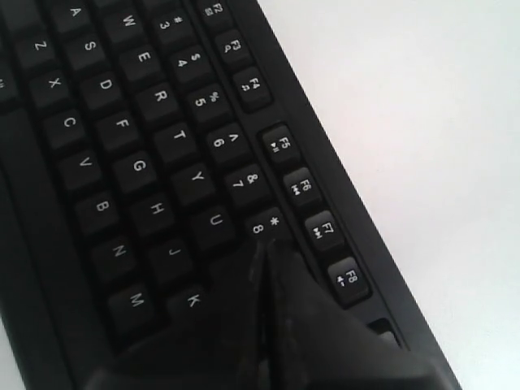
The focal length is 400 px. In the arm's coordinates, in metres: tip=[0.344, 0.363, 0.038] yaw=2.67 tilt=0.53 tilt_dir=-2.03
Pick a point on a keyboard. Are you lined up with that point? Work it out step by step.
Keyboard: pixel (122, 122)
Spot straight below the gripper: (262, 283)
Gap right in the image ≈ -0.058 m
Gap up in the image ≈ 0.063 m
Image right, in the arm's axes = (cos(yaw), sin(yaw)) = (cos(2.67), sin(2.67)) = (-0.891, 0.454)
Image up, in the arm's axes = (-sin(yaw), cos(yaw)) = (-0.454, -0.891)
Move = gap right * image right + gap up * image up = -0.058 * (-0.891, 0.454) + 0.063 * (-0.454, -0.891) = (0.023, -0.082) m
New position = tip + move = (0.344, 0.363) + (0.023, -0.082) = (0.367, 0.281) m
Distance to move = sqrt(0.023^2 + (-0.082)^2) = 0.085 m
Lined up (within 0.02 m)? 0.085 >= 0.02, so no
